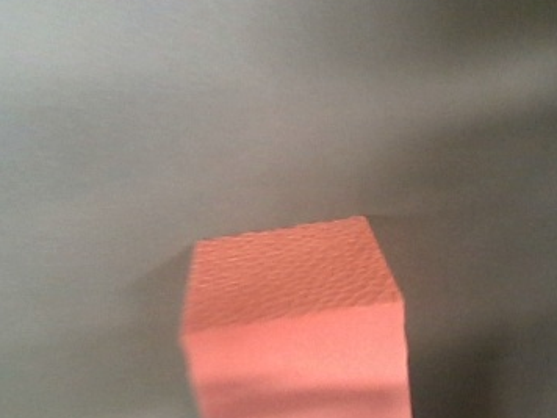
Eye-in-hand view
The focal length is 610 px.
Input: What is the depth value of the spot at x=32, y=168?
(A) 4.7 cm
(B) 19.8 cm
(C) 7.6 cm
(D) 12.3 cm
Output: (B)
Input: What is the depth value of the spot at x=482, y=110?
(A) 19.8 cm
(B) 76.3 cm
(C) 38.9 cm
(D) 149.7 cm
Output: (A)
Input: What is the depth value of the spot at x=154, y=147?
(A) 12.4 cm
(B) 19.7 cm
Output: (B)
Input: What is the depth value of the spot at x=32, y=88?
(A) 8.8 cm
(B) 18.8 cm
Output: (B)
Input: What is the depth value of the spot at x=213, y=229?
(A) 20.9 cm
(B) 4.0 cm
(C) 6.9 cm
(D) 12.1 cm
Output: (A)
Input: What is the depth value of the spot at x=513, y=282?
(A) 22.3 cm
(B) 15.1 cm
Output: (A)
